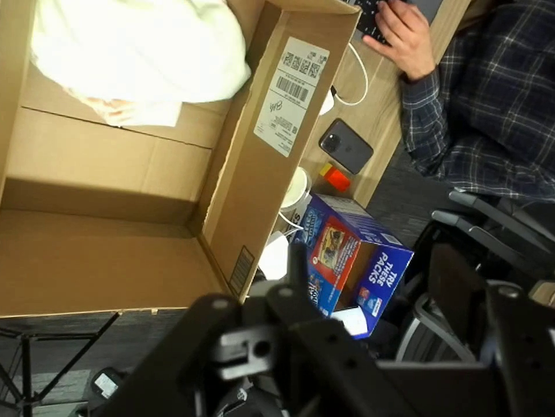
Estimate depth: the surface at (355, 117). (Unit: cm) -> about 93.3 cm
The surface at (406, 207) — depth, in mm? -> about 2349 mm
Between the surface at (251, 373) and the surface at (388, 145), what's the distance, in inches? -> about 38.1 in
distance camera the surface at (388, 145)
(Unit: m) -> about 1.022 m
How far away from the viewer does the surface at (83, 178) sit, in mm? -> about 723 mm
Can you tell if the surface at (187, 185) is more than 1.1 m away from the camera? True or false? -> false
